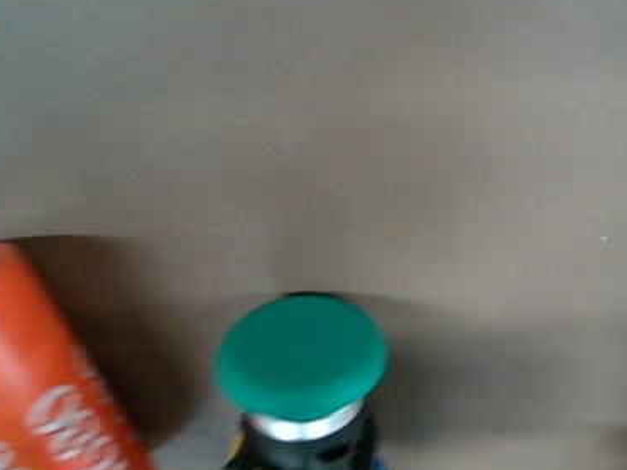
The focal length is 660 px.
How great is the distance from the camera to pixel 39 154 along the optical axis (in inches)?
6.17

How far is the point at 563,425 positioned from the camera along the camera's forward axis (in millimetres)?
172

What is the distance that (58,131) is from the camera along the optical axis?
0.153 metres

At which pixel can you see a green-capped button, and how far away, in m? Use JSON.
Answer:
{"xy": [305, 428], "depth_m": 0.146}

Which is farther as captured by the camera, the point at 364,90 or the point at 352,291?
the point at 352,291

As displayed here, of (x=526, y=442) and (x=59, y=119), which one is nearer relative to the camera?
(x=59, y=119)

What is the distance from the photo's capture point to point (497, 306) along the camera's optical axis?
15.8 cm

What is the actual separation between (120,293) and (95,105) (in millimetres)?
49

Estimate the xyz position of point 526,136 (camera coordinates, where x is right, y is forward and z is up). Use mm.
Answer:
(46, 137, 21)

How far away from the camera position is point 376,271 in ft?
0.519

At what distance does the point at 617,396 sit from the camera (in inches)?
6.50

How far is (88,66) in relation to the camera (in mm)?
145

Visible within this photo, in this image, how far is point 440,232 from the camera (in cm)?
15.1

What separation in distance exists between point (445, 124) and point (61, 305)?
109mm

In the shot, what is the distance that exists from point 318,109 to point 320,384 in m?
0.059

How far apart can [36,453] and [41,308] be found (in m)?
0.033

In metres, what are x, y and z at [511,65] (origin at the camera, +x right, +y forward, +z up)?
(0.040, 0.131, 0.035)

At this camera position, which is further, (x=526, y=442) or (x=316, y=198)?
(x=526, y=442)
